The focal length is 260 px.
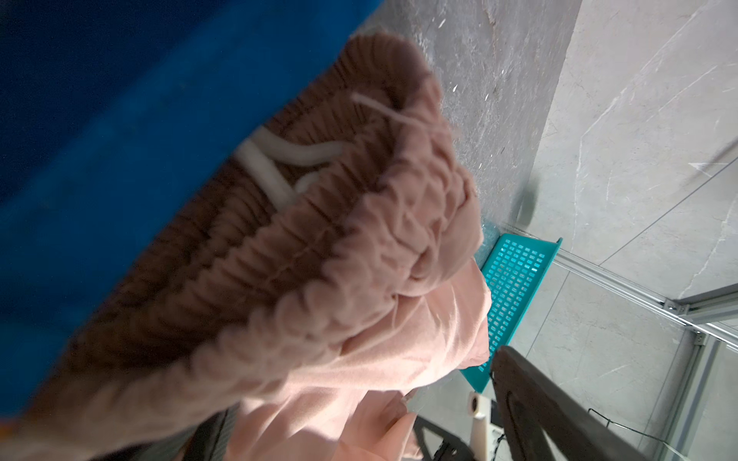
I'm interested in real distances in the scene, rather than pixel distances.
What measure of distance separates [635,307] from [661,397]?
0.190 metres

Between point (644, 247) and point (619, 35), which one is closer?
point (619, 35)

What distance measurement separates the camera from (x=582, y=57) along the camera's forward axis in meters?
0.347

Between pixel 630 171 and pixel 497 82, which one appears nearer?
pixel 497 82

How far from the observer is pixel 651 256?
1.861ft

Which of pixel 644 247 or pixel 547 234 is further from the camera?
pixel 547 234

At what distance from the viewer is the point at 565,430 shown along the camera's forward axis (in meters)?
0.062

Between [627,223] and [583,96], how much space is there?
1.033 ft

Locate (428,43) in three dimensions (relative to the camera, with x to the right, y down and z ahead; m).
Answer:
(0.027, -0.075, 0.116)

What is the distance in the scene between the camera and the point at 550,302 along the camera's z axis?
2.464ft

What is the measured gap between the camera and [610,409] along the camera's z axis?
2.056ft

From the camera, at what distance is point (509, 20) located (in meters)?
0.169

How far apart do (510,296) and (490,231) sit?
153 millimetres

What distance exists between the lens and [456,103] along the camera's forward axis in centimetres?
16.1

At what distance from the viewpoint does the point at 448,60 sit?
0.135m

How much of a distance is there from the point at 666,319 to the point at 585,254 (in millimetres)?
219

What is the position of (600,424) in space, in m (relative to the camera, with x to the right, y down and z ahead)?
(0.055, 0.045, 0.062)

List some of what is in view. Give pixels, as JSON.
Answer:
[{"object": "ribbed waistband", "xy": [319, 259]}]
